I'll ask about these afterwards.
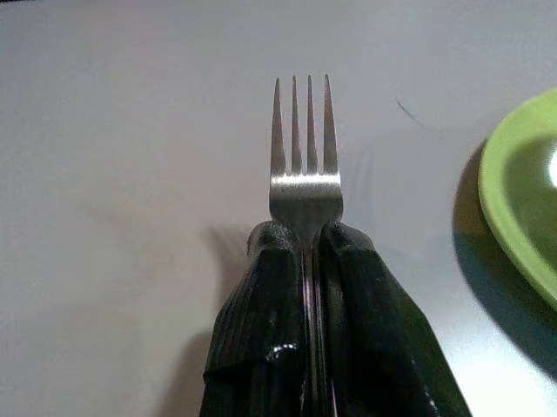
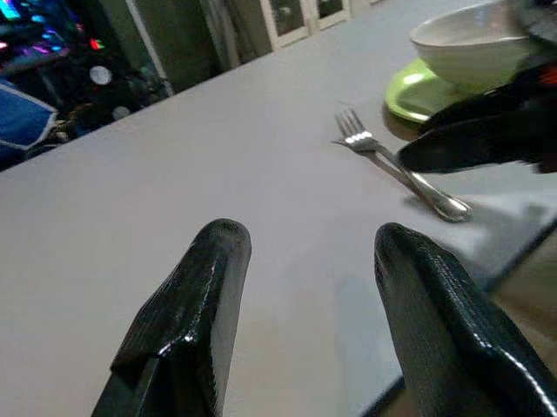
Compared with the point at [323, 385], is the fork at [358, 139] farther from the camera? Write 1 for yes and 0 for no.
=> 1
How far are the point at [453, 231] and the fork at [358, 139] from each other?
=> 15.7 centimetres.
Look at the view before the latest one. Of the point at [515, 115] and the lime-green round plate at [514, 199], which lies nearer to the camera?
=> The lime-green round plate at [514, 199].
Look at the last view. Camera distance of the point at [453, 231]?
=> 23.1 centimetres.
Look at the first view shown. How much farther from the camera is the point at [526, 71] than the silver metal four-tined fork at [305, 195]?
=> 12.5 centimetres.
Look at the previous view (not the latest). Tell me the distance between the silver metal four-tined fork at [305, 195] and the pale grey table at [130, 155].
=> 12.9 centimetres.
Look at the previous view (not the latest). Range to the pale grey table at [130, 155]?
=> 20.0 centimetres.
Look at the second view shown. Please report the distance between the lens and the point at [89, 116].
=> 96.1 centimetres.
